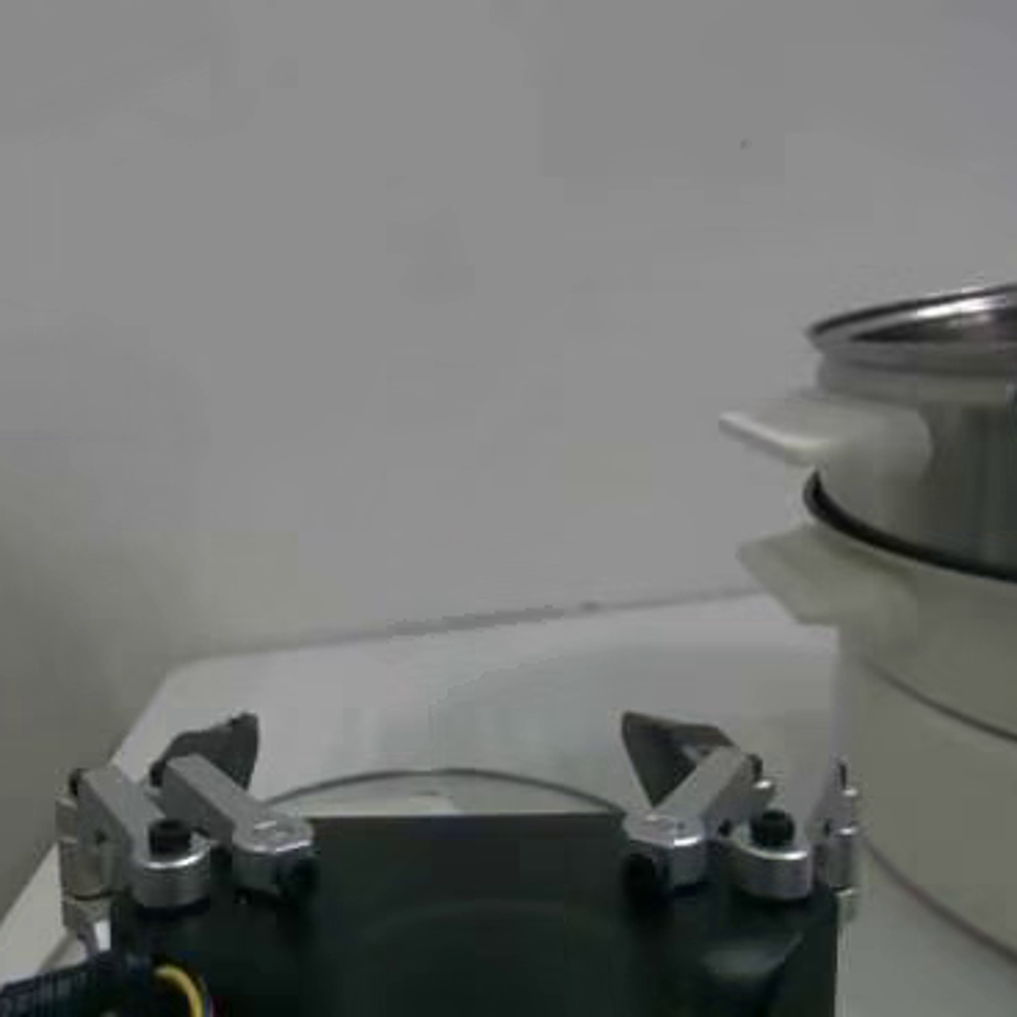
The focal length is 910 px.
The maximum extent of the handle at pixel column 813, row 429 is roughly 0.08 m.
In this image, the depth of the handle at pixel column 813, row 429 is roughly 0.32 m.
